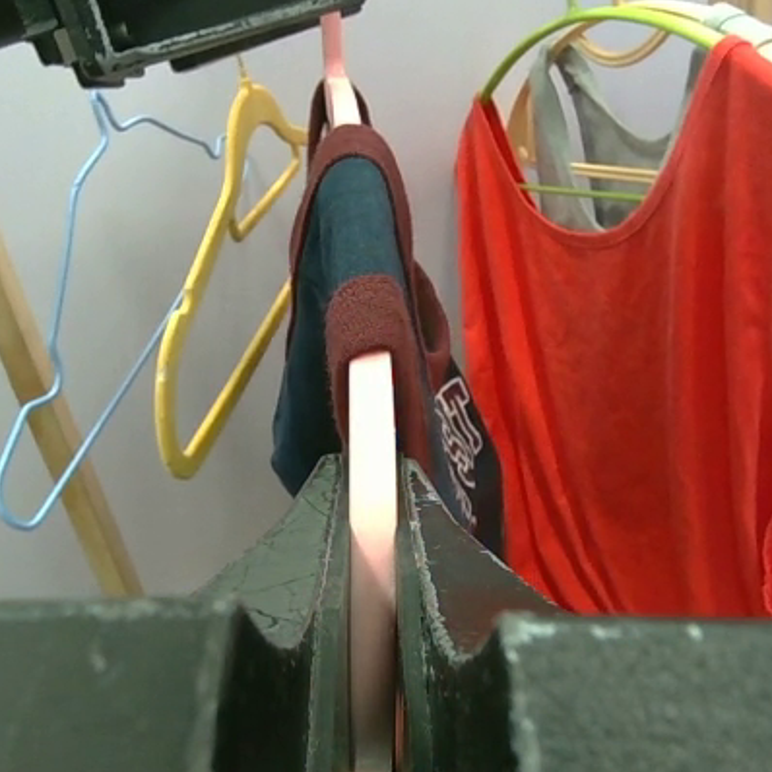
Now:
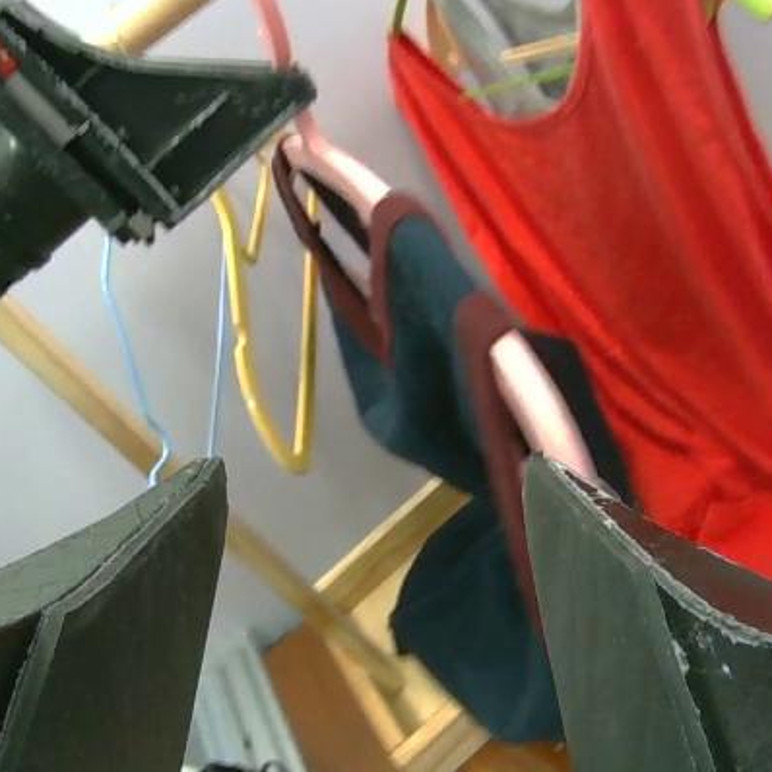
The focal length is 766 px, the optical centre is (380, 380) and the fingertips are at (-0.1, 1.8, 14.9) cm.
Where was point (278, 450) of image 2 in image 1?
[164, 437]
